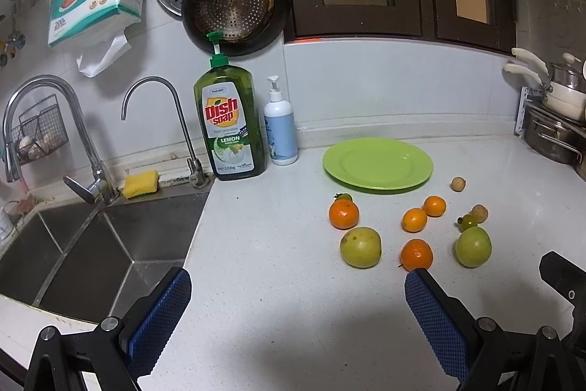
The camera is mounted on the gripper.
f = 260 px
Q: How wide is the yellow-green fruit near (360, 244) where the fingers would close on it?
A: 0.048 meters
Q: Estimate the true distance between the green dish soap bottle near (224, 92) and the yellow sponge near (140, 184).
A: 0.317 meters
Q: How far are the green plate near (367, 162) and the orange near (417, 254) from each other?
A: 0.280 meters
